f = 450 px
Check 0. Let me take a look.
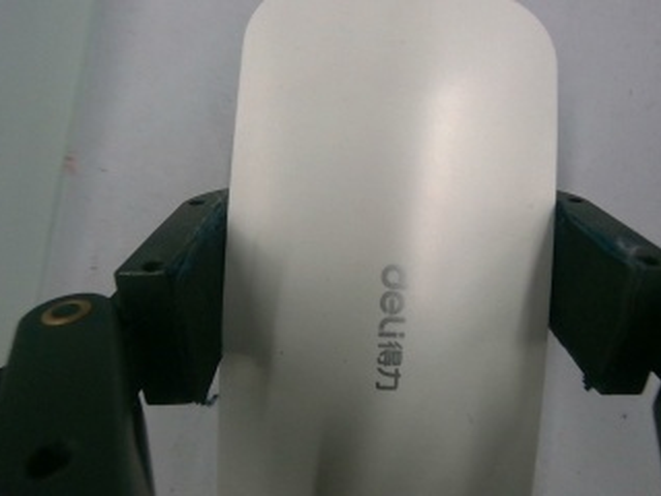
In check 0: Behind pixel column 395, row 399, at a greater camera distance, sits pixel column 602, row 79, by 4.1 centimeters.
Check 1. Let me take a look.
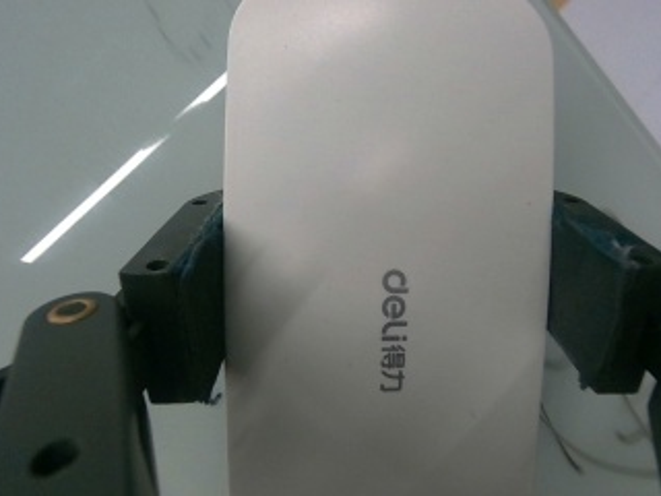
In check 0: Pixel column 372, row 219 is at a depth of 7.7 centimeters.
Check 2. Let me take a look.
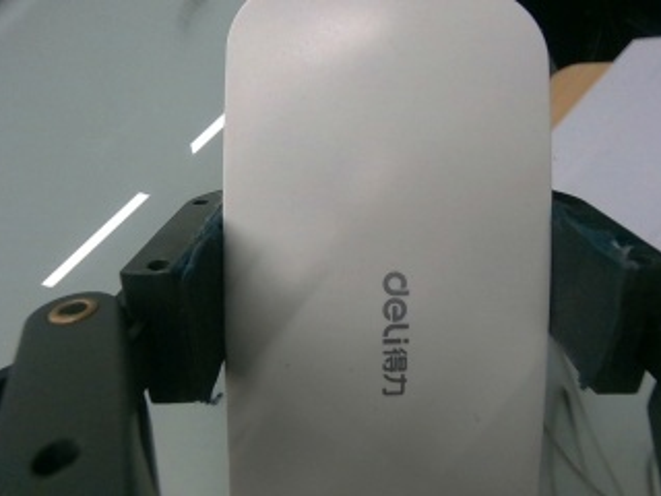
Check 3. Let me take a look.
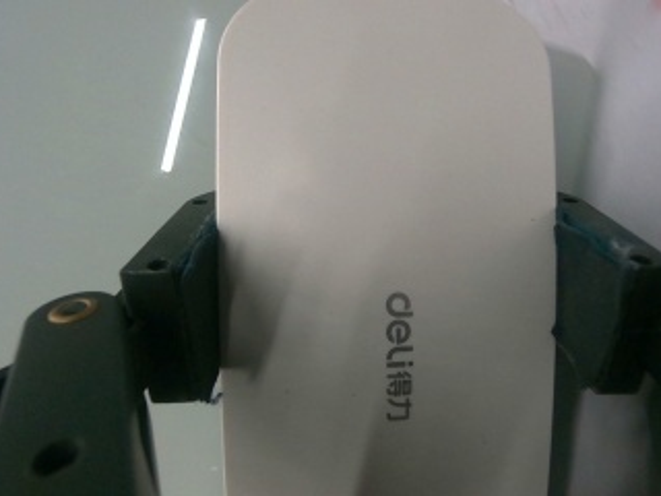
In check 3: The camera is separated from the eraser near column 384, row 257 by 8.0 centimeters.
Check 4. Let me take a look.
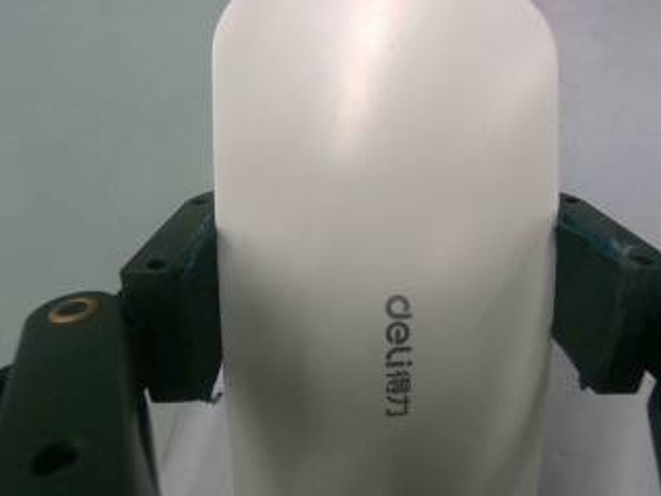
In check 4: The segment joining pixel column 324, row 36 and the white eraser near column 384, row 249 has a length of 3.7 centimeters.
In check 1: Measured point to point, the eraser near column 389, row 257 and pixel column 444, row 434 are 3.6 centimeters apart.
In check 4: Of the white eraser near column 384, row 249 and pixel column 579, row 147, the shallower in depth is the white eraser near column 384, row 249.
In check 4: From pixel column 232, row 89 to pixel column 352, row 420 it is 6.2 centimeters.
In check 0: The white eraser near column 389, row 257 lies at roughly 7.6 centimeters from the camera.
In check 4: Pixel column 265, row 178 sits 7.8 centimeters from the camera.
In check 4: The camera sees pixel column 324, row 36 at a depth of 7.6 centimeters.
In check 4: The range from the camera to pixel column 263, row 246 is 7.9 centimeters.
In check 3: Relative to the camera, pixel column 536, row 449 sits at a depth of 8.5 centimeters.
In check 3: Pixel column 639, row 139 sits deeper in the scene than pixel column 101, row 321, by 3.8 centimeters.
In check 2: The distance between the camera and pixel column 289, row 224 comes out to 8.2 centimeters.
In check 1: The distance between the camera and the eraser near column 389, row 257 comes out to 8.2 centimeters.
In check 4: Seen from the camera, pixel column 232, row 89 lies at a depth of 7.8 centimeters.
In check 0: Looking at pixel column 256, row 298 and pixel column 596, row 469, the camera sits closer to pixel column 256, row 298.
